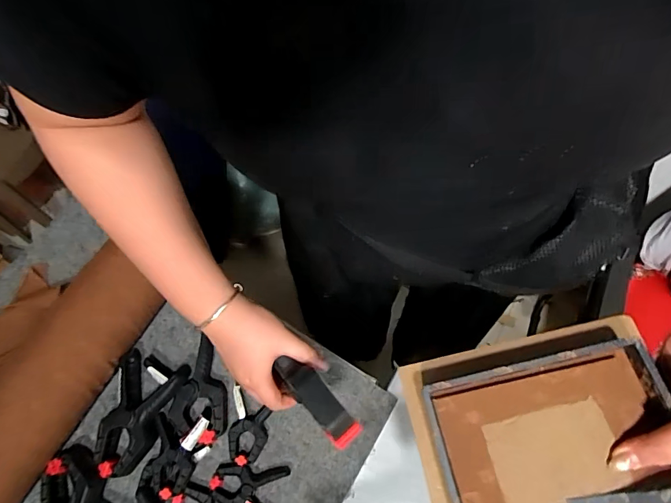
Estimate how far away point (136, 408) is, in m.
0.587
